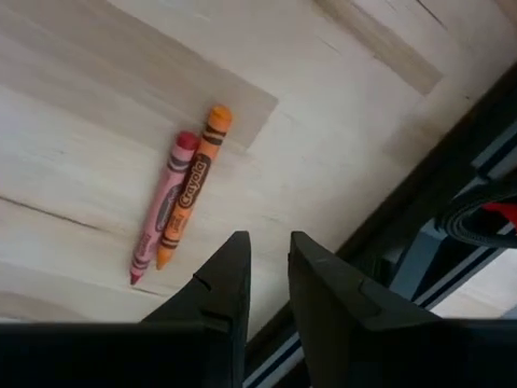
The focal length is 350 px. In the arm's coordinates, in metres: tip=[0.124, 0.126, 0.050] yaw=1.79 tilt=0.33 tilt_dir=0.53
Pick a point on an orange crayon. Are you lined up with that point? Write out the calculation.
Orange crayon: pixel (187, 185)
Spot straight below the gripper: (252, 152)
Gap right in the image ≈ -0.029 m
Gap up in the image ≈ -0.010 m
Image right, in the arm's axes = (cos(yaw), sin(yaw)) = (cos(1.79), sin(1.79)) = (-0.217, 0.976)
Image up, in the arm's axes = (-sin(yaw), cos(yaw)) = (-0.976, -0.217)
Move = gap right × image right + gap up × image up = -0.029 × (-0.217, 0.976) + (-0.010) × (-0.976, -0.217) = (0.016, -0.026) m
Goal = tip + move = (0.124, 0.126) + (0.016, -0.026) = (0.140, 0.100) m
Length of the move = √(0.016² + (-0.026)²) = 0.031 m
Lined up (within 0.02 m)? 0.031 ≥ 0.02, so no
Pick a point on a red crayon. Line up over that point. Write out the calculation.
Red crayon: pixel (158, 208)
Spot straight below the gripper: (252, 152)
Gap right in the image ≈ -0.043 m
Gap up in the image ≈ -0.022 m
Image right, in the arm's axes = (cos(yaw), sin(yaw)) = (cos(1.79), sin(1.79)) = (-0.217, 0.976)
Image up, in the arm's axes = (-sin(yaw), cos(yaw)) = (-0.976, -0.217)
Move = gap right × image right + gap up × image up = -0.043 × (-0.217, 0.976) + (-0.022) × (-0.976, -0.217) = (0.031, -0.037) m
Goal = tip + move = (0.124, 0.126) + (0.031, -0.037) = (0.155, 0.089) m
Length of the move = √(0.031² + (-0.037)²) = 0.048 m
Lined up to begin with (within 0.02 m)? 0.048 ≥ 0.02, so no
